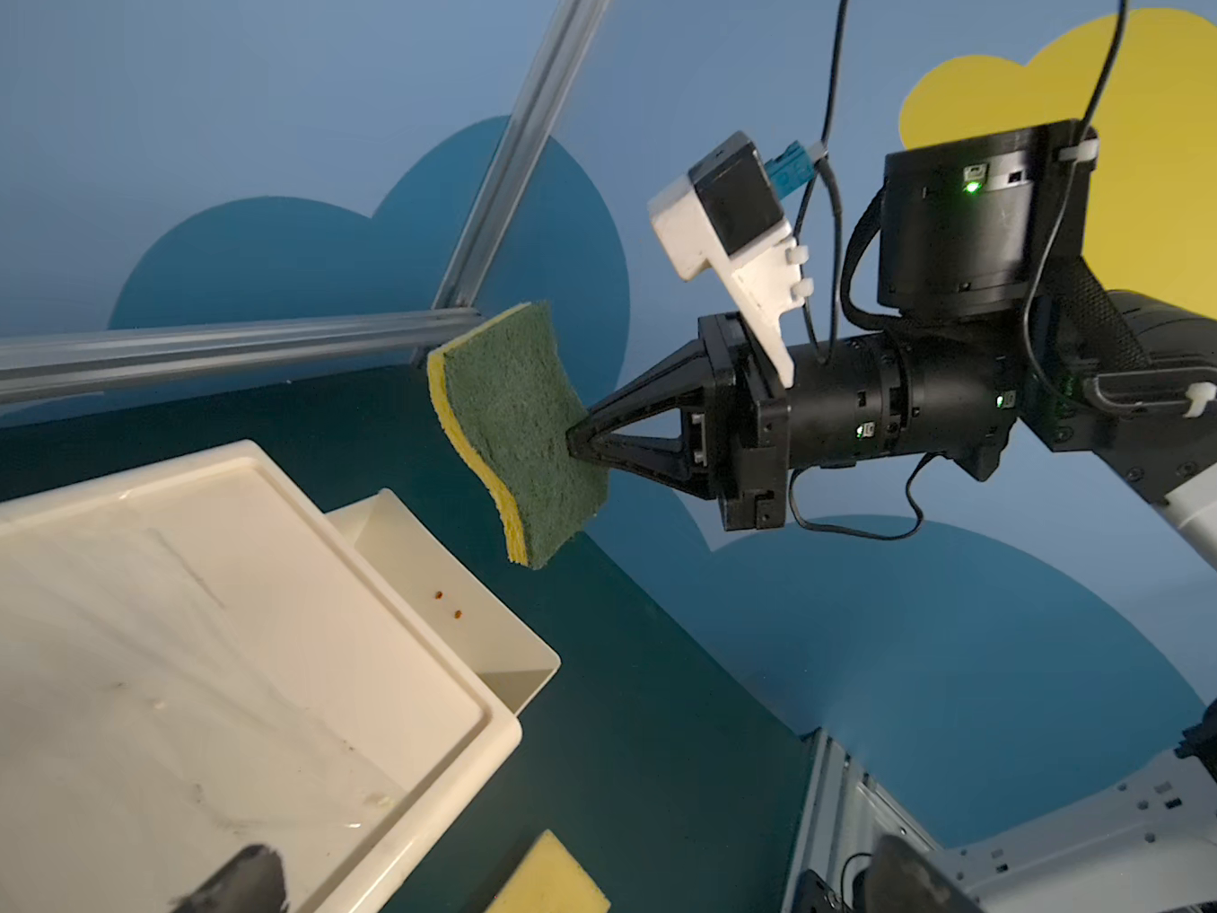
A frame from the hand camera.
<question>If I'm looking through this camera, how far away is the drawer in inches? A rough figure will do. Answer in a sentence.</question>
<answer>I'd estimate 17in.</answer>
<question>What's the span of the sponge along its longest direction in inches? A rough figure will do. Tell me briefly.</question>
<answer>Maybe 4in.</answer>
